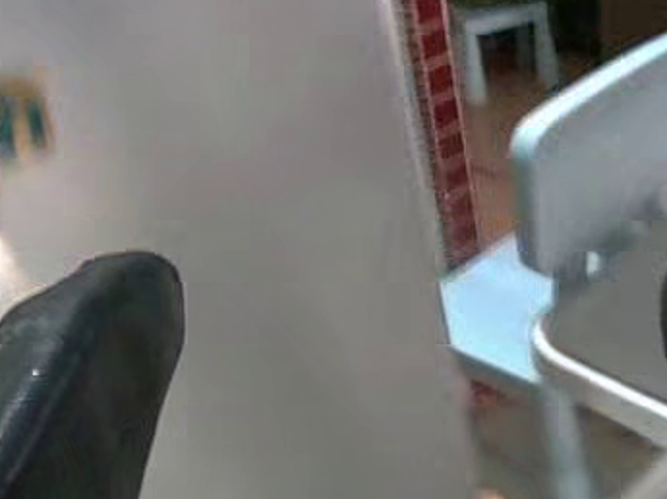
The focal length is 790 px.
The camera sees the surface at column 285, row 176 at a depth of 19.6 inches.
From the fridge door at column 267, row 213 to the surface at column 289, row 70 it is 3.5 inches.
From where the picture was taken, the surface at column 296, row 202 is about 20.0 inches away.
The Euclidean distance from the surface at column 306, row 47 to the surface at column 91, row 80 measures 5.4 inches.
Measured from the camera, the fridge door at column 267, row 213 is 19.6 inches away.
